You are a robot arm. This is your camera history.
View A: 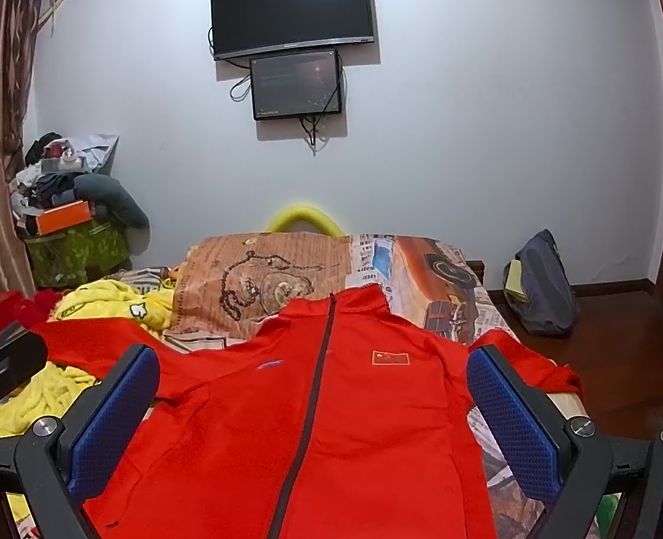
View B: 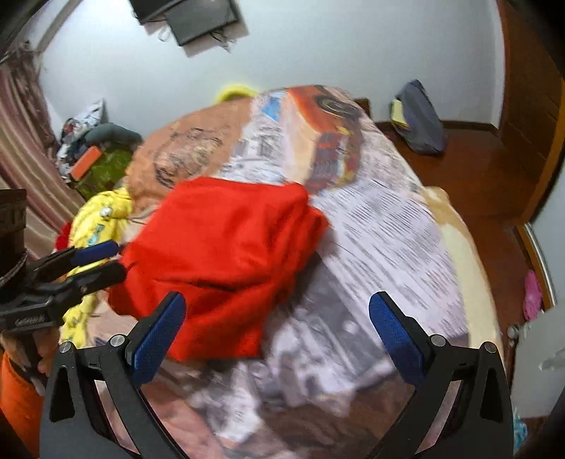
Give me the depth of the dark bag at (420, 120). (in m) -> 0.94 m
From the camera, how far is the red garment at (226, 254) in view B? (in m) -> 0.22 m
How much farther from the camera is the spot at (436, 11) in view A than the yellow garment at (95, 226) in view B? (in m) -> 0.79 m
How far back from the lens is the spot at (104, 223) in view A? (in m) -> 1.60 m
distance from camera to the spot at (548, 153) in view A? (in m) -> 1.46 m
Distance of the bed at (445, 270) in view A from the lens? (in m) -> 0.91 m
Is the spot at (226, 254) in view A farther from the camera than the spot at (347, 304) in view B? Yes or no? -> Yes
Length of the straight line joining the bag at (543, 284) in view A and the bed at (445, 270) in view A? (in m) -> 0.86 m
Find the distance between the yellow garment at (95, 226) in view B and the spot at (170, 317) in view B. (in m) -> 0.62 m
